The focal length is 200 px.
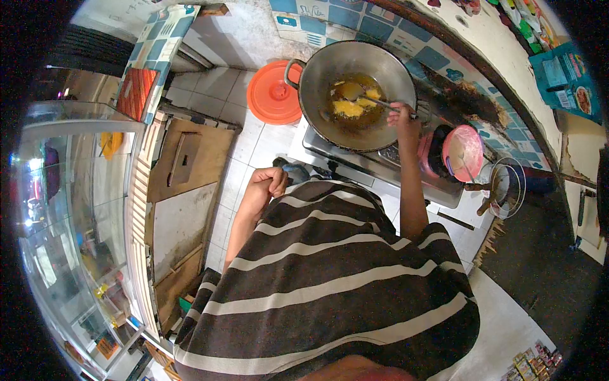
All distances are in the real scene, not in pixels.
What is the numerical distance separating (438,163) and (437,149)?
53 millimetres

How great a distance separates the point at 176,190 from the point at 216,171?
0.38 meters

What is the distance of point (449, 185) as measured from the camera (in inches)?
26.22

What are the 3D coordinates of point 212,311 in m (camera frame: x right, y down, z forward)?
(-0.133, 0.154, 0.192)

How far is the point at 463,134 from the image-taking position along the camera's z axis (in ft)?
1.87

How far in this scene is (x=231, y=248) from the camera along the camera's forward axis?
0.35m

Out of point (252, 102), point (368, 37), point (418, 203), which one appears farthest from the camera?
point (252, 102)

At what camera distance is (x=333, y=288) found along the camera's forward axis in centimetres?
20.3

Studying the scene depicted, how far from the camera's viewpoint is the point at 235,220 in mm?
347

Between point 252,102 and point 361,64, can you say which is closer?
point 361,64

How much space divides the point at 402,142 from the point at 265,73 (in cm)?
85.1

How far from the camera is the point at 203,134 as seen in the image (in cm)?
83.2

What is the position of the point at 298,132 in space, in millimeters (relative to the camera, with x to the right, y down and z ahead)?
(-73, -264, 827)

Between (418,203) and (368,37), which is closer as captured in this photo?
(418,203)

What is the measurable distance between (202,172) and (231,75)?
82.5 cm

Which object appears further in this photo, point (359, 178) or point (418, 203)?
point (359, 178)

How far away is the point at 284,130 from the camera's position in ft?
4.30

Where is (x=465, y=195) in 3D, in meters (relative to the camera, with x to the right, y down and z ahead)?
(0.816, 0.013, 0.826)

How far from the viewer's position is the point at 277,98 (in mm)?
949

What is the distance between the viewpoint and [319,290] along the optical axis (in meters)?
0.20

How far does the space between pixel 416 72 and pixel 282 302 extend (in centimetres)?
83.0

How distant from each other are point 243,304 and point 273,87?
100.6 centimetres

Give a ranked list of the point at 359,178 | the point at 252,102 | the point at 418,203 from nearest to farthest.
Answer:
the point at 418,203 → the point at 359,178 → the point at 252,102
